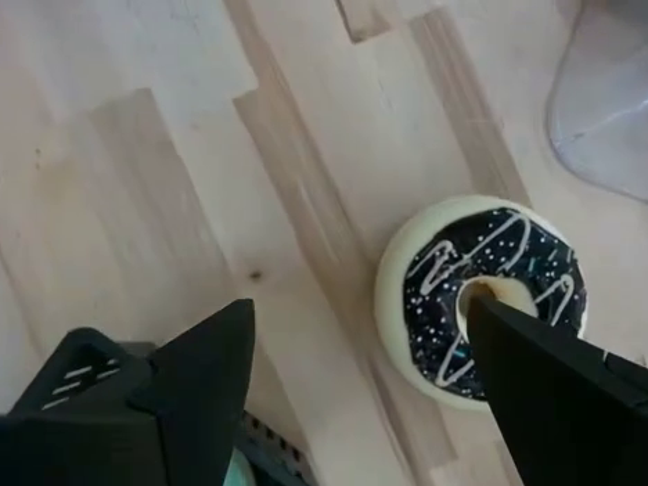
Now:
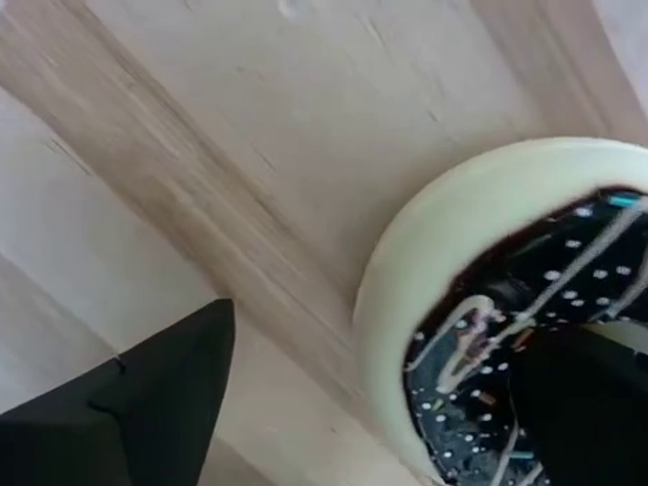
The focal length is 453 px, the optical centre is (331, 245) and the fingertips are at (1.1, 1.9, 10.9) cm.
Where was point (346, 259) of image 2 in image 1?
[378, 243]
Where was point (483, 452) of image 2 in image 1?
[438, 343]
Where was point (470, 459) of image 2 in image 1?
[430, 347]
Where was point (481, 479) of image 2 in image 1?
[435, 362]
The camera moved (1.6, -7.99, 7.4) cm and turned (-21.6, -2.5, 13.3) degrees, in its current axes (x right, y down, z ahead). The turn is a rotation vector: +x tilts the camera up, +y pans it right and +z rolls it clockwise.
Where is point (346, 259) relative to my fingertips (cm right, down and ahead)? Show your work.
Same point in image 1: (378, 243)
Lens distortion: small
Without the rotation = (378, 243) rotated by (21.6, 2.5, -13.3) degrees = (380, 50)
Shift in y = 50 - 259 = -209 px
Pixels from centre = 50 - 245 = -195 px
Depth = (focal length · move down - pixels from centre · move ahead) / shift = (453 · (-7.99) - (-195) · 7.4) / (-209) = (-3619.47 - (-1443)) / (-209) = -2176.47 / (-209) = 10.4 cm
Right of the camera = (x - centre x) · depth / focal length = (346 - 331) · 10.4 / 453 = 0.3 cm
Down from the camera = (y - centre y) · depth / focal length = (259 - 245) · 10.4 / 453 = 0.3 cm
Offset = (right, down, depth) - fingertips = (0.3, 0.3, 10.4) - (1.1, 1.9, 10.9) = (-0.8, -1.6, -0.5) cm
If I closed now, would that point be between the fingertips? maybe
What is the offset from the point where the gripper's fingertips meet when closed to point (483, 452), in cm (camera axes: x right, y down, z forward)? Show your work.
Same point in image 1: (438, 343)
Lens distortion: small
Without the rotation = (438, 343) rotated by (21.6, 2.5, -13.3) degrees = (459, 142)
Shift in y = 142 - 452 = -310 px
Pixels from centre = 142 - 245 = -103 px
Depth = (focal length · move down - pixels from centre · move ahead) / shift = (453 · (-7.99) - (-103) · 7.4) / (-310) = (-3619.47 - (-762.2)) / (-310) = -2857.27 / (-310) = 9.2 cm
Right of the camera = (x - centre x) · depth / focal length = (483 - 331) · 9.2 / 453 = 3.1 cm
Down from the camera = (y - centre y) · depth / focal length = (452 - 245) · 9.2 / 453 = 4.2 cm
Offset = (right, down, depth) - fingertips = (3.1, 4.2, 9.2) - (1.1, 1.9, 10.9) = (2.0, 2.3, -1.7) cm
If I closed now, would that point be between the fingertips? maybe
